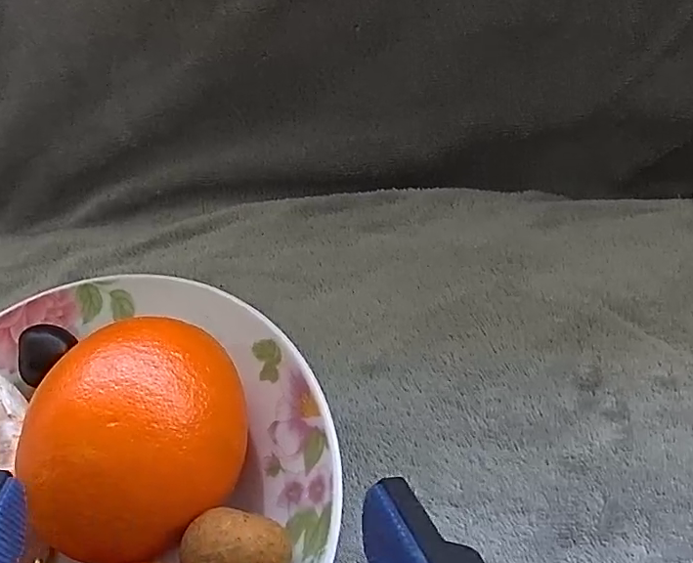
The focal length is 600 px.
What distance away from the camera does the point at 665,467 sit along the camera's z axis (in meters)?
0.17

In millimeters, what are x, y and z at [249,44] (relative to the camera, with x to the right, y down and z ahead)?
(-37, -101, 240)

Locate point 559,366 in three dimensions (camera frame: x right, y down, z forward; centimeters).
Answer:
(7.7, 2.8, 20.3)

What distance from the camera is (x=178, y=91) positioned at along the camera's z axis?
25.9 cm

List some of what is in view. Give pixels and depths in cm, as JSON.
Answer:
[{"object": "big orange", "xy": [134, 438], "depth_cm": 13.6}, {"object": "grey sofa seat", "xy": [626, 416], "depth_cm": 18.6}, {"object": "brown longan", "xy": [237, 555], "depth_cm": 13.2}]

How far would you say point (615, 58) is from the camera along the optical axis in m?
0.23

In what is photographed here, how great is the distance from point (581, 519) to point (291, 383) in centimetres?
10.1

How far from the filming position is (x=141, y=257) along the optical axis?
25.9 cm

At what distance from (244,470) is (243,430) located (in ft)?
0.07

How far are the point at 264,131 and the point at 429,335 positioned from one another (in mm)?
124

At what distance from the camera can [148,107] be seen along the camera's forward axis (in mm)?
265

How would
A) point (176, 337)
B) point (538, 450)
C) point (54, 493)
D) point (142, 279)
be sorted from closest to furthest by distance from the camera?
1. point (54, 493)
2. point (176, 337)
3. point (538, 450)
4. point (142, 279)

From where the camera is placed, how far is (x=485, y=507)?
6.82 inches

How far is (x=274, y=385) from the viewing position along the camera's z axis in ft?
0.60

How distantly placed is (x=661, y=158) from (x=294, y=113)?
17.6cm

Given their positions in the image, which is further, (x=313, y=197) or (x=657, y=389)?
(x=313, y=197)

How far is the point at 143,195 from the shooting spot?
30.1 cm

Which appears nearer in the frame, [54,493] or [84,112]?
[54,493]
